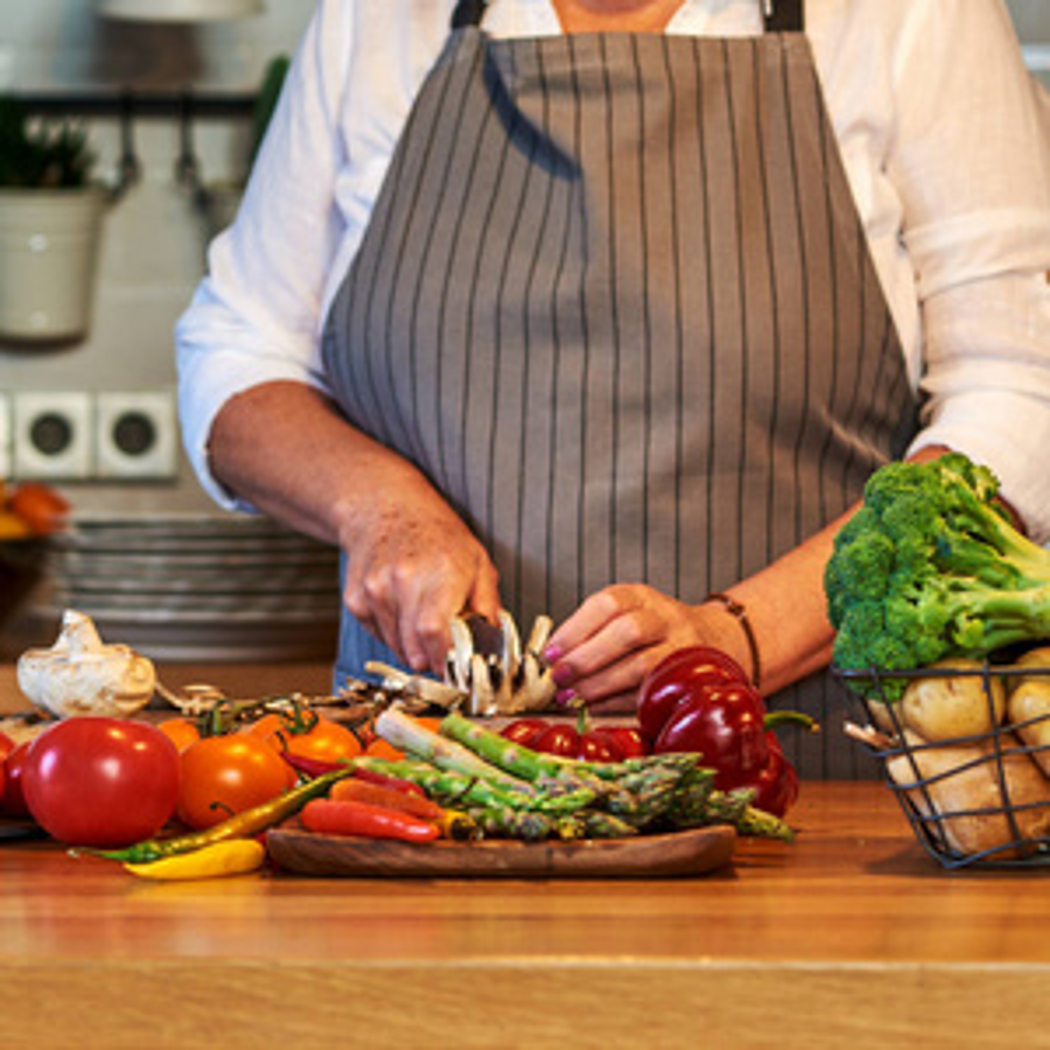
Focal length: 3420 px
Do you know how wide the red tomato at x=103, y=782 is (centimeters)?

8 centimeters

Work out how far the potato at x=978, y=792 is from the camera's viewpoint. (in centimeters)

168 centimeters

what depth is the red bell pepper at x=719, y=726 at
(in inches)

73 inches

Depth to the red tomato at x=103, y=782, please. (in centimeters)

176 centimeters

